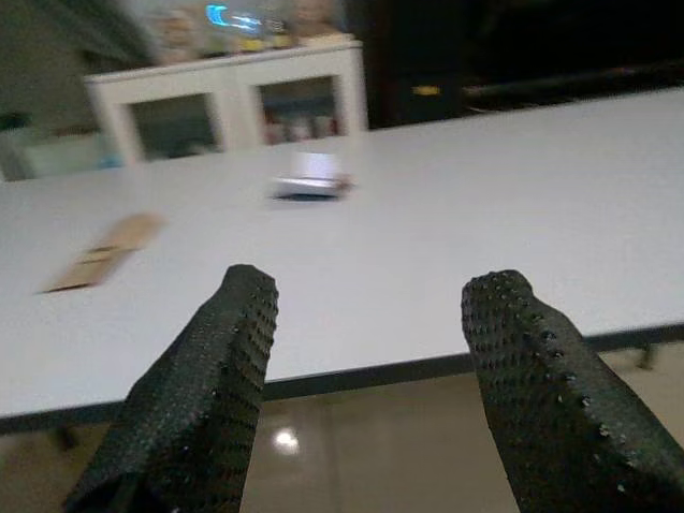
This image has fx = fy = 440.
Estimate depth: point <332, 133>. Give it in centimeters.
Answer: 128.7 centimeters.
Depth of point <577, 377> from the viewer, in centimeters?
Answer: 6.5 centimeters.
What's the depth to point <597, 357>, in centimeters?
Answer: 7.0 centimeters.
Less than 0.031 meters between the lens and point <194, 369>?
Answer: No.
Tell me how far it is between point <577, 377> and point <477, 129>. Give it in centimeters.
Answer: 82.8 centimeters.
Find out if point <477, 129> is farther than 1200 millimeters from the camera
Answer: No.
